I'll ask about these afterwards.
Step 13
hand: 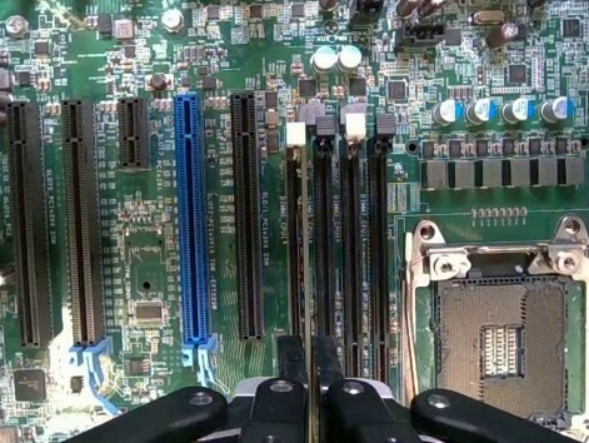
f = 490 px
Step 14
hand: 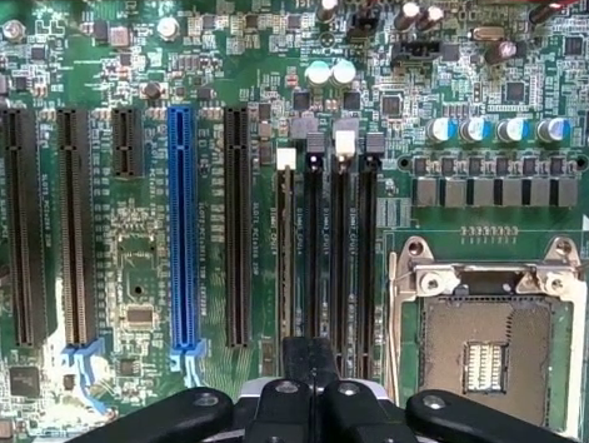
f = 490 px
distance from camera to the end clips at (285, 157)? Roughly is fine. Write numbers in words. seventeen centimetres
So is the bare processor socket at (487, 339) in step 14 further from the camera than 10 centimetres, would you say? yes
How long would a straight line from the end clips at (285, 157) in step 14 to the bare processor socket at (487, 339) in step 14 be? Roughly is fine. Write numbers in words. eleven centimetres
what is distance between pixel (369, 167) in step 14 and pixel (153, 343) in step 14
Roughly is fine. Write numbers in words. eleven centimetres
